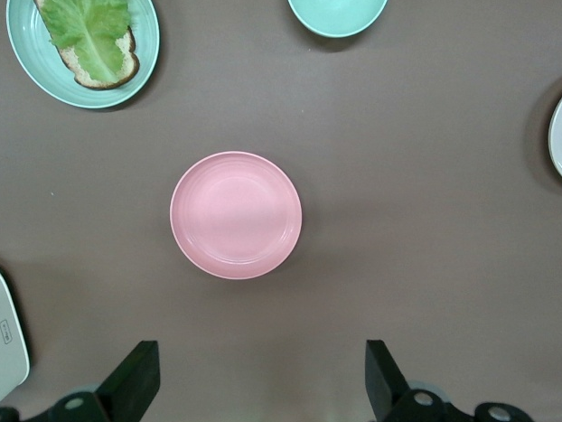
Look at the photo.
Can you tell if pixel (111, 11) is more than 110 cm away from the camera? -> no
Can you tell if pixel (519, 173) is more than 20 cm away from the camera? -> yes
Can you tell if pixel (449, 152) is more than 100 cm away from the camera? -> no
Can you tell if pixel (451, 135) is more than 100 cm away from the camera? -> no
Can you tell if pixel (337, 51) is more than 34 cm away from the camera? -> yes
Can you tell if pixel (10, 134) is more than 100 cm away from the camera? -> no
